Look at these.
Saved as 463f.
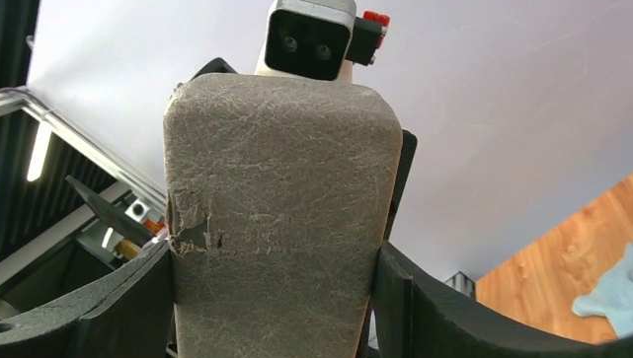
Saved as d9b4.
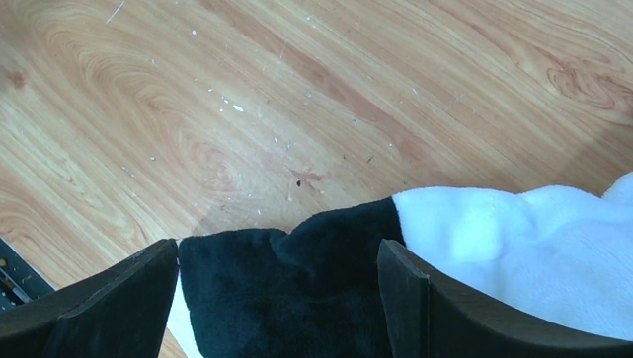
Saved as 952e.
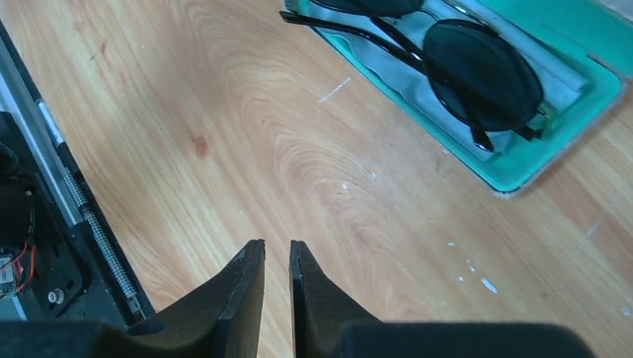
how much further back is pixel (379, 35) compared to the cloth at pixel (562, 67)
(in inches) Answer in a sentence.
The range offset of pixel (379, 35) beyond the cloth at pixel (562, 67) is 1.6 inches.

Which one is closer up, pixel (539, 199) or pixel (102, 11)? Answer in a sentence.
Looking at pixel (539, 199) and pixel (102, 11), the camera sits closer to pixel (539, 199).

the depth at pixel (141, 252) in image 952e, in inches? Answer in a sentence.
Pixel (141, 252) in image 952e appears at a camera distance of 12.6 inches.

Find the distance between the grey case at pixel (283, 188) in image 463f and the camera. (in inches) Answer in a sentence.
The z-distance from the camera to the grey case at pixel (283, 188) in image 463f is 4.8 inches.

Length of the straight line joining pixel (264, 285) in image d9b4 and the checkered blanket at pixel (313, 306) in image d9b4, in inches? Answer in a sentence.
The estimated distance from the checkered blanket at pixel (313, 306) in image d9b4 to pixel (264, 285) in image d9b4 is 1.3 inches.

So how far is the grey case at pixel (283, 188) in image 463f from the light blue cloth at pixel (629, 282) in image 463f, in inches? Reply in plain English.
Straight-line distance, the grey case at pixel (283, 188) in image 463f to the light blue cloth at pixel (629, 282) in image 463f: 18.4 inches.

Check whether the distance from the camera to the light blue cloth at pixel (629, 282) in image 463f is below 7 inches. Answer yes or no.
no

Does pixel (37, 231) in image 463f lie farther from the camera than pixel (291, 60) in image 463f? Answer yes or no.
yes

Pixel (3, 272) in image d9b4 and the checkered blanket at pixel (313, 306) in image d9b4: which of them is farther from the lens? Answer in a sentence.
Between the checkered blanket at pixel (313, 306) in image d9b4 and pixel (3, 272) in image d9b4, the one that lies farther from the camera is pixel (3, 272) in image d9b4.

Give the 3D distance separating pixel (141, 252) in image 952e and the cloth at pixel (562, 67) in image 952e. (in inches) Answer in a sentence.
The vector from pixel (141, 252) in image 952e to the cloth at pixel (562, 67) in image 952e has a length of 11.5 inches.

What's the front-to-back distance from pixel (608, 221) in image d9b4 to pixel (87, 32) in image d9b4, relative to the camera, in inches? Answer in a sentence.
How much farther pixel (87, 32) in image d9b4 is than pixel (608, 221) in image d9b4 from the camera: 5.4 inches.

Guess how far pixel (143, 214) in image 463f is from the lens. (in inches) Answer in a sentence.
Pixel (143, 214) in image 463f has a depth from the camera of 36.1 inches.

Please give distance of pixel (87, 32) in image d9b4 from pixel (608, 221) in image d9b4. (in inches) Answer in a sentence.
The actual distance between pixel (87, 32) in image d9b4 and pixel (608, 221) in image d9b4 is close to 14.8 inches.

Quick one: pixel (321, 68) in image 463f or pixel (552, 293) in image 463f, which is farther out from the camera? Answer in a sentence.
Between pixel (321, 68) in image 463f and pixel (552, 293) in image 463f, the one that lies farther from the camera is pixel (552, 293) in image 463f.

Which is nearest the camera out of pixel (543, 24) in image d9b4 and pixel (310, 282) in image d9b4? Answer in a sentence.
Between pixel (543, 24) in image d9b4 and pixel (310, 282) in image d9b4, the one closer to the camera is pixel (310, 282) in image d9b4.

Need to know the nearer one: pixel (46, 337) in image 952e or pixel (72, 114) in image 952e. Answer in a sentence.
Of pixel (72, 114) in image 952e and pixel (46, 337) in image 952e, the one nearer the lens is pixel (46, 337) in image 952e.

